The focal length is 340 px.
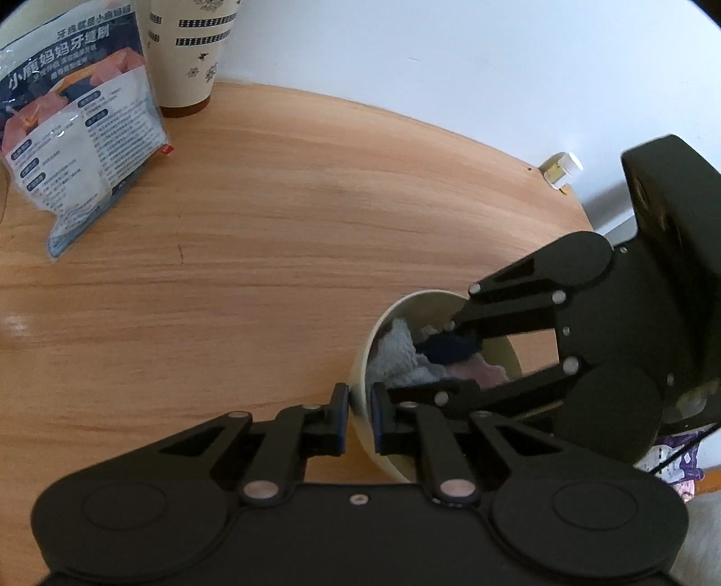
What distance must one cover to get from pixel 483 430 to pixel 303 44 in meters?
0.364

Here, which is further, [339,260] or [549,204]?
[549,204]

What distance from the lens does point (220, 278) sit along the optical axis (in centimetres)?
20.7

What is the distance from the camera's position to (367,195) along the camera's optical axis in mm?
292

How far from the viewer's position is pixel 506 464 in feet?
0.207

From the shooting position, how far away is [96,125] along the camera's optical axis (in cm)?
14.0

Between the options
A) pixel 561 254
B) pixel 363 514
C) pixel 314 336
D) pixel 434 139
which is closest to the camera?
pixel 363 514

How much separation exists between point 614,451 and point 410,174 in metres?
0.317

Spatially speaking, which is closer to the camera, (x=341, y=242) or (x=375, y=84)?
(x=341, y=242)

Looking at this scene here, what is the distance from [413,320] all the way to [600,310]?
99 millimetres

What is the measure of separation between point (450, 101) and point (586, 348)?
38.0cm

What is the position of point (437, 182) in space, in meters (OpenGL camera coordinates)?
(0.087, 0.137, -0.346)

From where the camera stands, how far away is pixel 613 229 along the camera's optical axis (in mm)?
612

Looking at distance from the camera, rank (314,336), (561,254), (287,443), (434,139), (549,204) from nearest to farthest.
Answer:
(287,443) < (561,254) < (314,336) < (434,139) < (549,204)

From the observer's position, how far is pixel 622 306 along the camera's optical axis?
0.360ft

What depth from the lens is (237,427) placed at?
0.084m

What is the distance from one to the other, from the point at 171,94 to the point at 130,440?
269 mm

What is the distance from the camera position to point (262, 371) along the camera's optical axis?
0.197 m

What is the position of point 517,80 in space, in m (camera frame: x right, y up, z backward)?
(0.206, 0.293, -0.328)

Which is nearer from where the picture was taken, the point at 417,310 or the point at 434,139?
the point at 417,310

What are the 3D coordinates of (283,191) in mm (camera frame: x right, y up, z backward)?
(-60, 92, -255)

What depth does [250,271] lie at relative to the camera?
0.218 metres

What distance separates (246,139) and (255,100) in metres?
0.067
